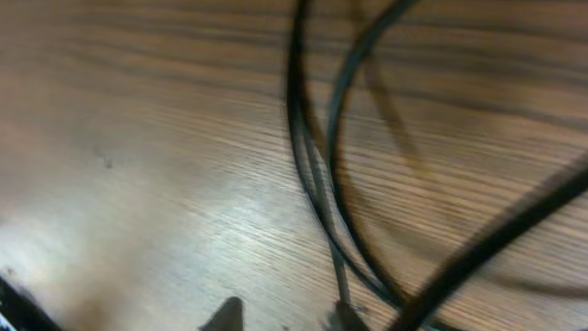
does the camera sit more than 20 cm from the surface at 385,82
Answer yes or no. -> no
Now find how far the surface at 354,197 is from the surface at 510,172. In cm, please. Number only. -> 5.2
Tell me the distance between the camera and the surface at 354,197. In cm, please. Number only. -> 14.2
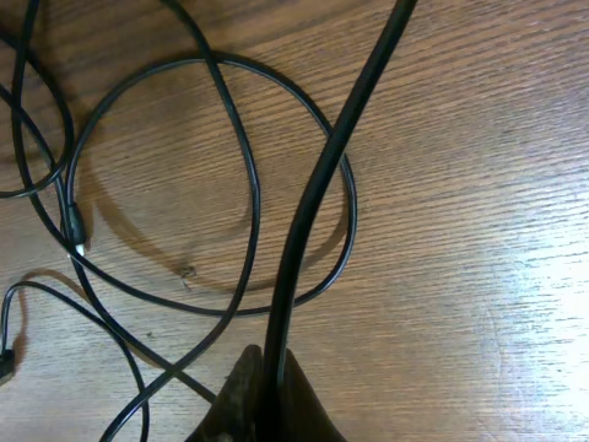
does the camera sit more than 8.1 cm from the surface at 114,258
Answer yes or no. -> yes
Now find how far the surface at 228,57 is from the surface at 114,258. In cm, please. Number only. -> 11.4
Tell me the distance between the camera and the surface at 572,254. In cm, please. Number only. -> 15.5
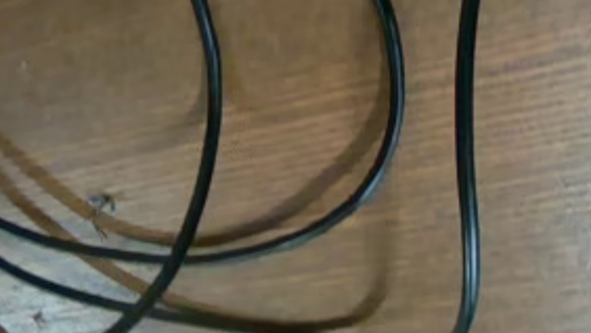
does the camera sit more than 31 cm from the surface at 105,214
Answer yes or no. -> no
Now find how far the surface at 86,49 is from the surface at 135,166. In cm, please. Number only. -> 3.3
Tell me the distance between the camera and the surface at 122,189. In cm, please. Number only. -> 18.7
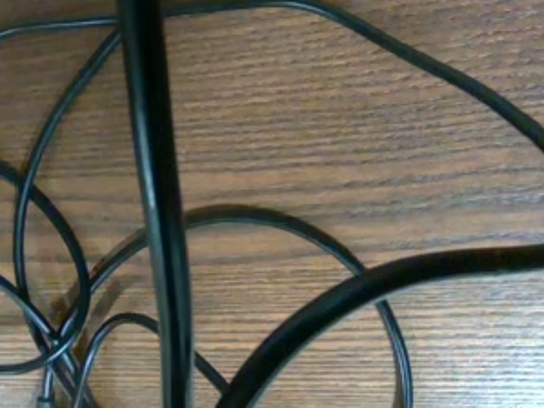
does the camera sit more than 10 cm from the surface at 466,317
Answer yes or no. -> yes
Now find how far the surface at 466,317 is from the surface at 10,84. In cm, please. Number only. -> 15.9
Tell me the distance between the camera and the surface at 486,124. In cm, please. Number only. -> 17.2
